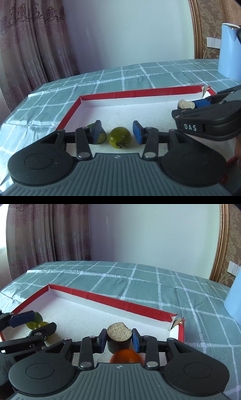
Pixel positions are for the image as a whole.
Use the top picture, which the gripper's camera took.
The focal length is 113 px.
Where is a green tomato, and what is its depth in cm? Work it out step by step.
Location: (120, 137)
Opposite edges: (111, 130), (128, 145)
Span in the image = √((128 - 111)² + (145 - 130)²) = 23 px
Real span ≈ 3.3 cm
Distance = focal length · real span / span in the image = 113 · 3.3 / 23 = 16.2 cm
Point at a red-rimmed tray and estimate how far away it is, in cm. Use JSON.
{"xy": [150, 92], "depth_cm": 24.4}
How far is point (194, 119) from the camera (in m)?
0.084
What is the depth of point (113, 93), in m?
0.260
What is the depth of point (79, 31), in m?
1.002
